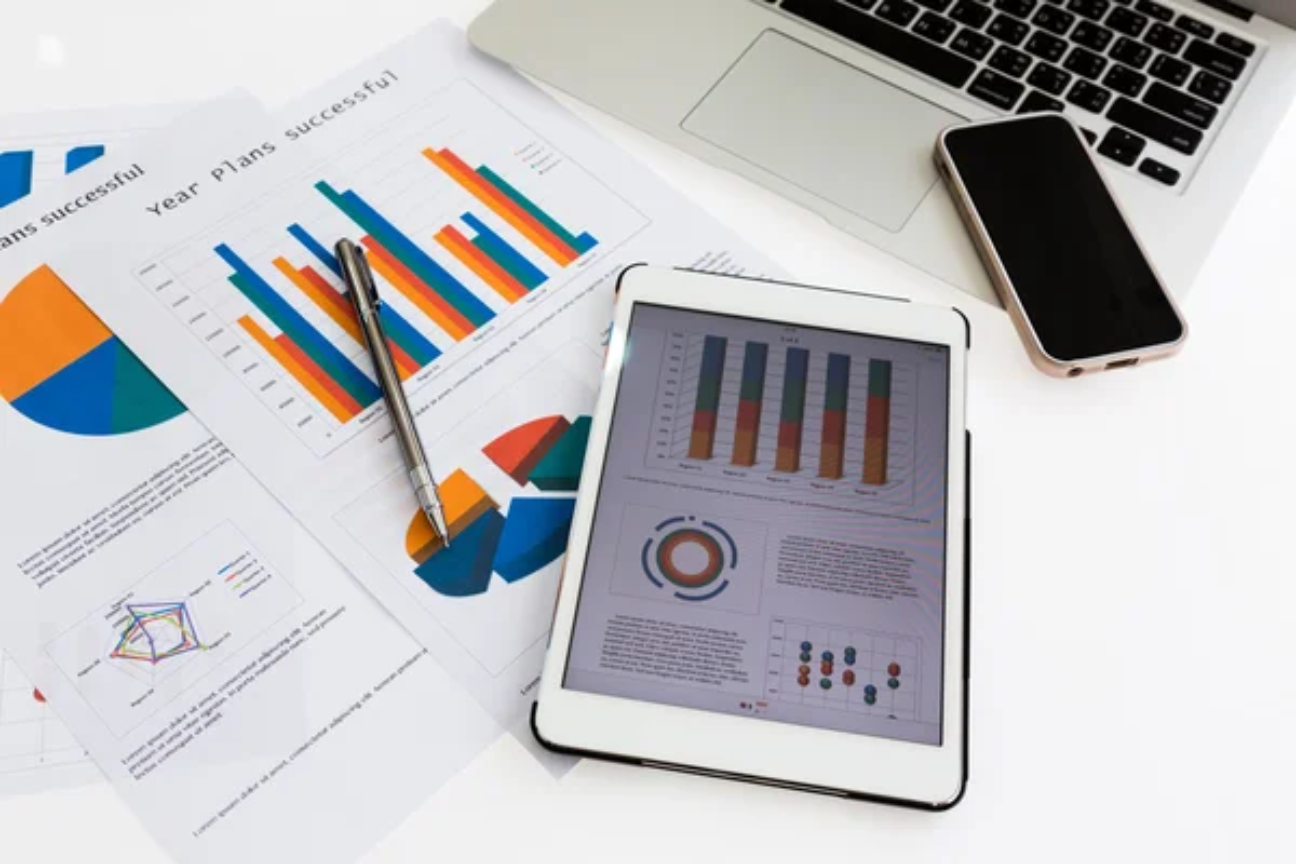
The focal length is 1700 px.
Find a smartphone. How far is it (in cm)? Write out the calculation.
Position in the image: (1057, 245)
Edges: (977, 124), (1137, 363)
Apparent size = √((1137 − 977)² + (363 − 124)²) = 288 px
Physical size ≈ 11.6 cm
Distance = focal length × physical size ÷ apparent size = 1700 × 11.6 ÷ 288 = 68.5 cm
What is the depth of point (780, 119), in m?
0.727
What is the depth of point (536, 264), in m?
0.690
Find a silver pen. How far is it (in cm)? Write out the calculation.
Position in the image: (392, 383)
Edges: (344, 240), (446, 545)
Apparent size = √((446 − 344)² + (545 − 240)²) = 322 px
Physical size ≈ 12.3 cm
Distance = focal length × physical size ÷ apparent size = 1700 × 12.3 ÷ 322 = 64.9 cm
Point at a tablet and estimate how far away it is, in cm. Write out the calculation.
Position in the image: (772, 543)
Edges: (767, 780), (772, 284)
Apparent size = √((772 − 767)² + (780 − 284)²) = 496 px
Physical size ≈ 17.8 cm
Distance = focal length × physical size ÷ apparent size = 1700 × 17.8 ÷ 496 = 61.0 cm
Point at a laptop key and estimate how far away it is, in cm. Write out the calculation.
Position in the image: (1154, 126)
Edges: (1113, 106), (1199, 145)
Apparent size = √((1199 − 1113)² + (145 − 106)²) = 94 px
Physical size ≈ 4.0 cm
Distance = focal length × physical size ÷ apparent size = 1700 × 4.0 ÷ 94 = 72.3 cm
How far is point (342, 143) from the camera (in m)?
0.714
